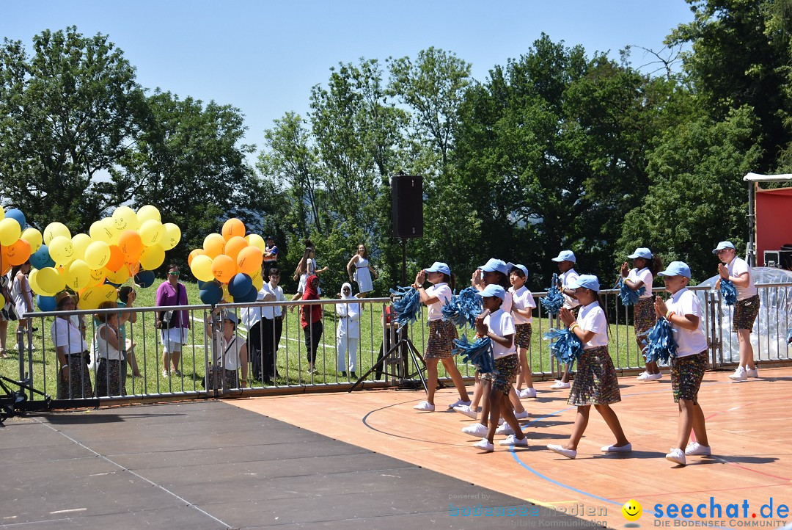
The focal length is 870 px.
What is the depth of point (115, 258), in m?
12.328
